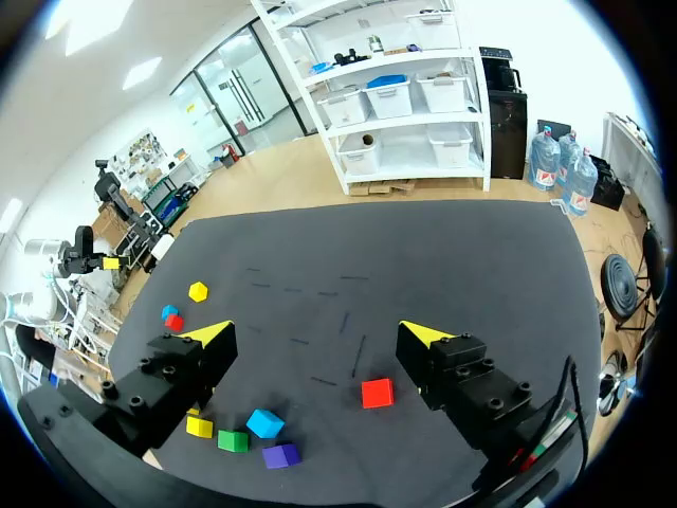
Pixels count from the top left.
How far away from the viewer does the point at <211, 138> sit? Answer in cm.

I'd say 384.3 cm.

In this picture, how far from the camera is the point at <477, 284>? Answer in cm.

Estimated at 25.3 cm.

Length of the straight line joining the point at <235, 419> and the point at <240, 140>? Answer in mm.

My estimate is 4621 mm.

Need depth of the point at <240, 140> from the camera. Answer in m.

The point at <240, 140> sits about 3.894 m away.

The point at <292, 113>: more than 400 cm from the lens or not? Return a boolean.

false

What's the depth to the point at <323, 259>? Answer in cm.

The camera is 39.3 cm from the point at <323, 259>.

